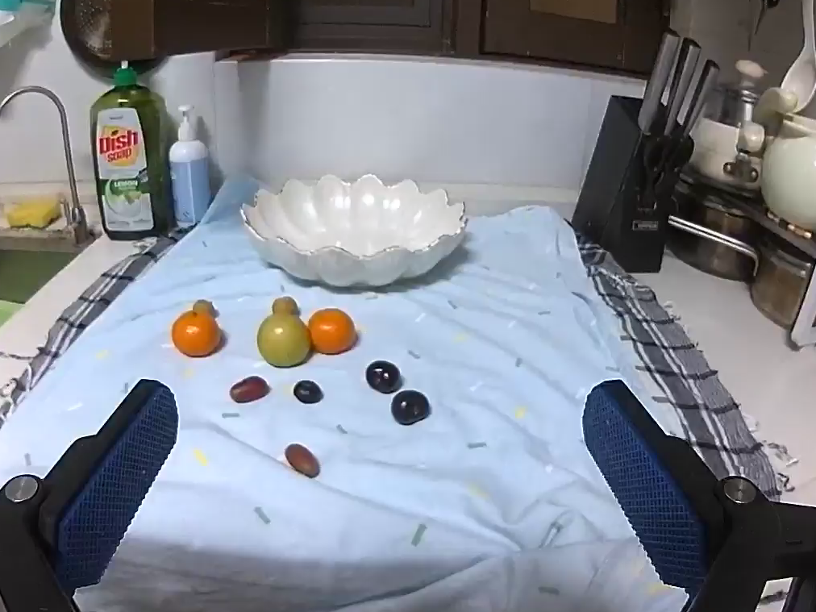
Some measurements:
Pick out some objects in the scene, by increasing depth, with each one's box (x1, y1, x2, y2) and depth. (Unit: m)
dark purple grape: [392, 389, 431, 426]; 0.363 m
dark purple grape: [366, 360, 402, 394]; 0.400 m
green round fruit: [257, 313, 311, 368]; 0.421 m
orange fruit: [171, 300, 222, 357]; 0.427 m
orange fruit: [308, 308, 357, 355]; 0.445 m
green dish soap bottle: [90, 61, 173, 239]; 0.625 m
black knife block: [572, 96, 672, 273]; 0.634 m
white scalloped bowl: [242, 175, 466, 287]; 0.710 m

